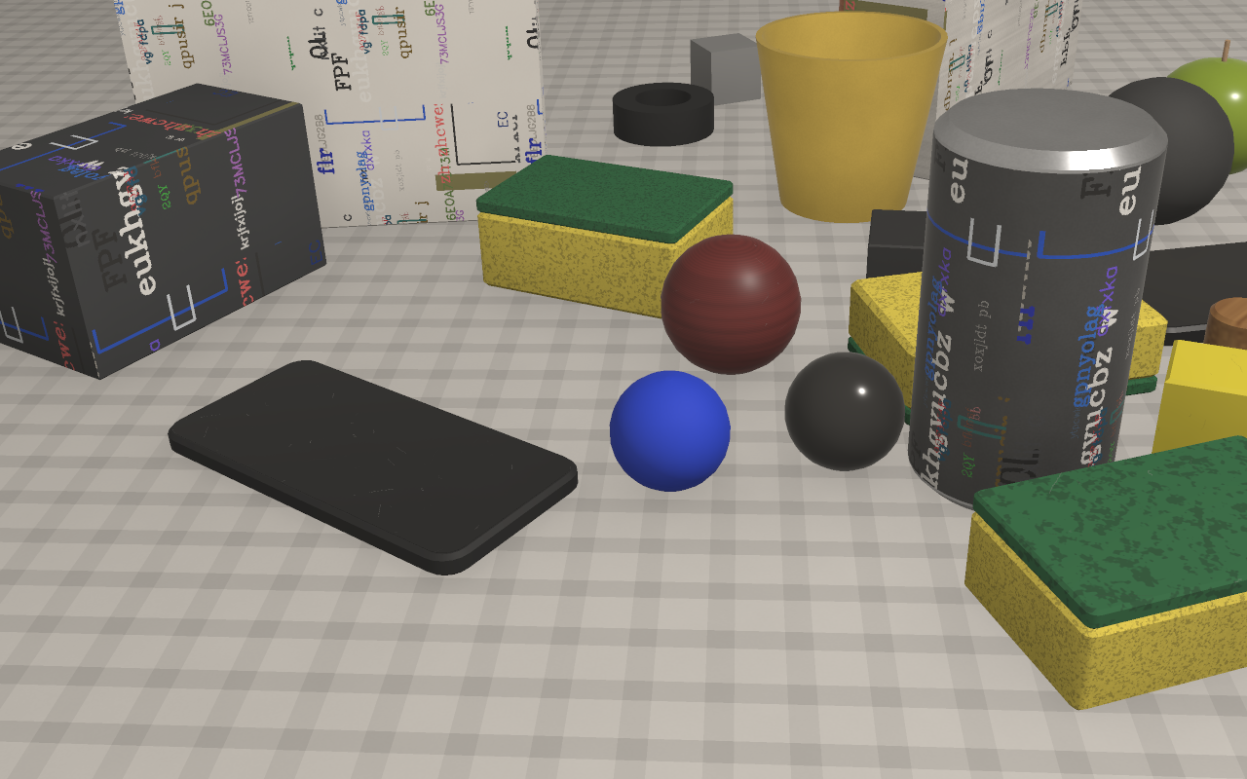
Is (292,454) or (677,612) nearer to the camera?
(677,612)

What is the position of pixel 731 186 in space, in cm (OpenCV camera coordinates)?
(4.6, -8.7, 58.6)

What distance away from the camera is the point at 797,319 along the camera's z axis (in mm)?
507

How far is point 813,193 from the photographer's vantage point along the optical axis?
64.5cm

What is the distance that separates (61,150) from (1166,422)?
42.8 centimetres

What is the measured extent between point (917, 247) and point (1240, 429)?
0.166m

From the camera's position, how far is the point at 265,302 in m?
0.594

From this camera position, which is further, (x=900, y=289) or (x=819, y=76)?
(x=819, y=76)

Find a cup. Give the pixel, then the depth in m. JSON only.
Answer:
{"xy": [848, 108], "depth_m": 0.612}

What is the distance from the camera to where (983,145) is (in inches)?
15.10

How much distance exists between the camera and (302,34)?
0.619 m

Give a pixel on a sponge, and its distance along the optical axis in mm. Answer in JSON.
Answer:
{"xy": [596, 230], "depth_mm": 559}

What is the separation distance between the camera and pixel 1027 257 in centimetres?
38.7

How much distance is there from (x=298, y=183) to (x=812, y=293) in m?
0.229

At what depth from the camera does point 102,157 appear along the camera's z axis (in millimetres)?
535

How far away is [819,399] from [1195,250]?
0.801ft

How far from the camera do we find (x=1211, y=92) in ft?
2.138

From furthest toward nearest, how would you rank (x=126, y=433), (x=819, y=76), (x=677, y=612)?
1. (x=819, y=76)
2. (x=126, y=433)
3. (x=677, y=612)

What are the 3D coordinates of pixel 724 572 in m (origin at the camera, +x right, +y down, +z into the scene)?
(0.031, 0.055, 0.414)
